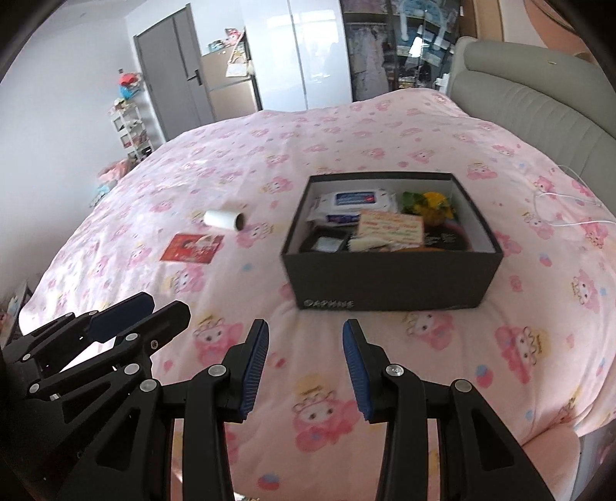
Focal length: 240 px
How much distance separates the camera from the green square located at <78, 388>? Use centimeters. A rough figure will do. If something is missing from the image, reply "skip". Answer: skip
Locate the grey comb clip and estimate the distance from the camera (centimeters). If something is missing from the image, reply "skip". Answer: skip
What depth does the camera see the dark box located at <393, 281> at? Use centimeters. A rough figure will do. If something is missing from the image, reply "skip". Answer: 29 cm
